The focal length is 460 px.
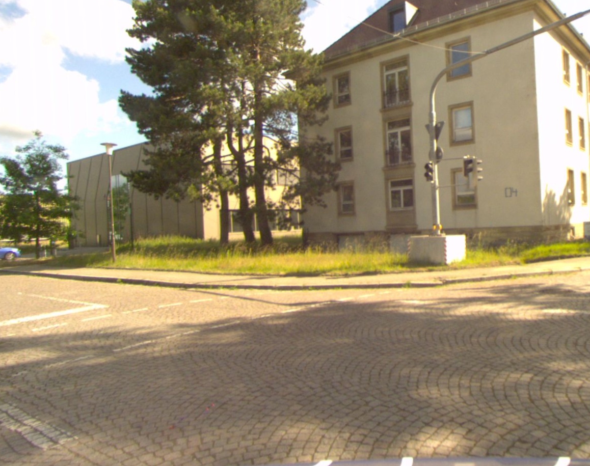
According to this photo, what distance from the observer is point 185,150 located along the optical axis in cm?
3028

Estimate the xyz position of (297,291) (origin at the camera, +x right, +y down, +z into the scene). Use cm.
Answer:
(22, 157, 1297)

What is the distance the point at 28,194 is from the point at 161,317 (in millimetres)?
26129

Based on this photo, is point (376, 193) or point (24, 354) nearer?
point (24, 354)

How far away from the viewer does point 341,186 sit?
24.9m

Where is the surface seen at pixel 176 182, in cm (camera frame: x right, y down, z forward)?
(-553, -260, 2557)

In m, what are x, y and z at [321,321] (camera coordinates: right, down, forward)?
(0.53, 1.53, 8.21)

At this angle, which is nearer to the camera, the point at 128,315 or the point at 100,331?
the point at 100,331

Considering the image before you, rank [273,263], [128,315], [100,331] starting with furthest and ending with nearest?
[273,263] > [128,315] > [100,331]

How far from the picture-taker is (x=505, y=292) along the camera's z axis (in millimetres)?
9844

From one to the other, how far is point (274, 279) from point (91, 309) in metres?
5.08

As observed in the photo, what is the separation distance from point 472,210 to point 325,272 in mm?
11710

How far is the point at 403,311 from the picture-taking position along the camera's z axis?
8425 millimetres

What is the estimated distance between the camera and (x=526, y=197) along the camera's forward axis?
68.1 feet

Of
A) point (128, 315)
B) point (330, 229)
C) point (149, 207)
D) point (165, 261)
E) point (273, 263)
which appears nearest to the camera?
point (128, 315)

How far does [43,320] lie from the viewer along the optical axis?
427 inches

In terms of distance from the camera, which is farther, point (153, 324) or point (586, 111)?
point (586, 111)

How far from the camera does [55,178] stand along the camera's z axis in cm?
3274

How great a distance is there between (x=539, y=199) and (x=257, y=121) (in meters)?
17.1

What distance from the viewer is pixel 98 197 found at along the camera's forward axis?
56933 millimetres

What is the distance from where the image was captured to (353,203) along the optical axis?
29.5m

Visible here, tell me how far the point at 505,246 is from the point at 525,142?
5.21m

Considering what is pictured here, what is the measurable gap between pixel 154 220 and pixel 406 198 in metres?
28.4
